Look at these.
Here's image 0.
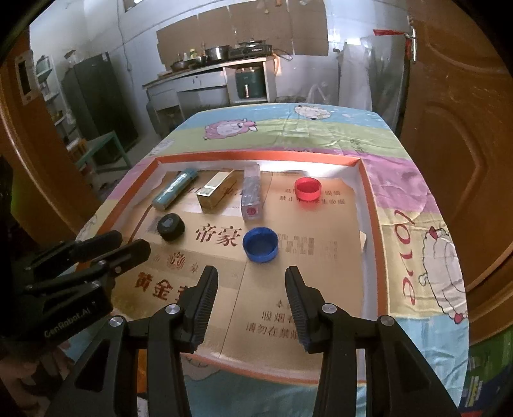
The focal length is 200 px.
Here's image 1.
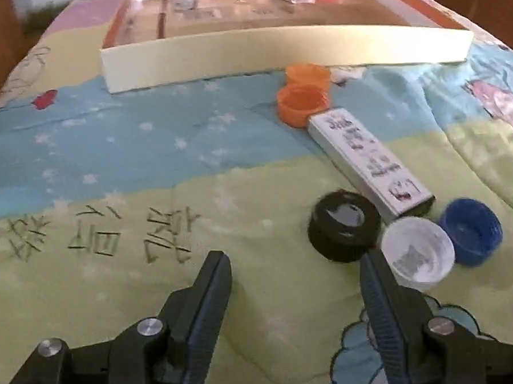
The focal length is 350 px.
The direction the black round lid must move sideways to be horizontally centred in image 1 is left.
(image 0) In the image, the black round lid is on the left.
